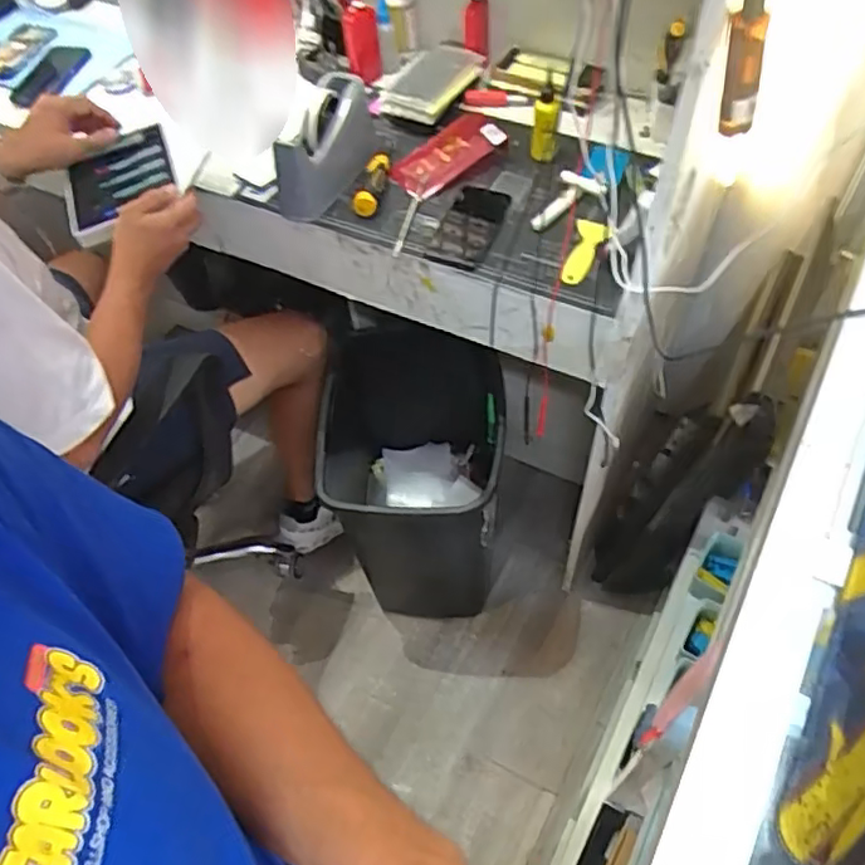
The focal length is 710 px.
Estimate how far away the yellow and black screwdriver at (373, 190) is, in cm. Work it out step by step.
Edges: (382, 152), (360, 218)
True span across the line of sight ≈ 9.8 cm
Apparent span = √((382 - 360)² + (218 - 152)²) = 70 px
Distance = focal length · true span / apparent span = 710 · 9.8 / 70 = 99.4 cm
